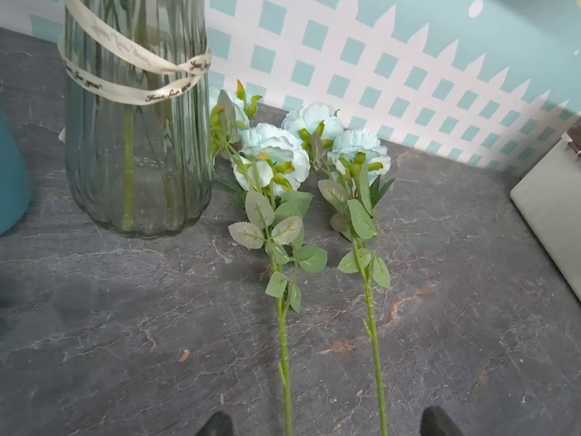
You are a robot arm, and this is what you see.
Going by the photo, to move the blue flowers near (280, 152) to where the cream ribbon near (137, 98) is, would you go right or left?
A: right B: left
B
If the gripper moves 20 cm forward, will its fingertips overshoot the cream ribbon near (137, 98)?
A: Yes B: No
A
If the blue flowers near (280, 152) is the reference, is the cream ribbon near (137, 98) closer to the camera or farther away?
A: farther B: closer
B
